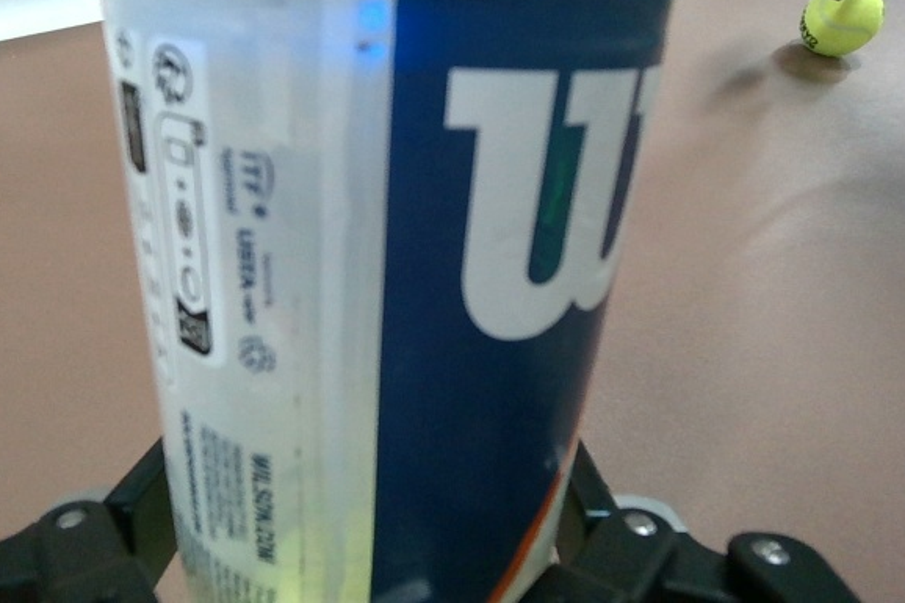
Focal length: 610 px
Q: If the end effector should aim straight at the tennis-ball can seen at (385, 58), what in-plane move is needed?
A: Right 0.8 centimeters, up 8.9 centimeters
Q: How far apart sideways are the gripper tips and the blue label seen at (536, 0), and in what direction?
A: Right 2.3 centimeters
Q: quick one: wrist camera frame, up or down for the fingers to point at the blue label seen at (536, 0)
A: Up
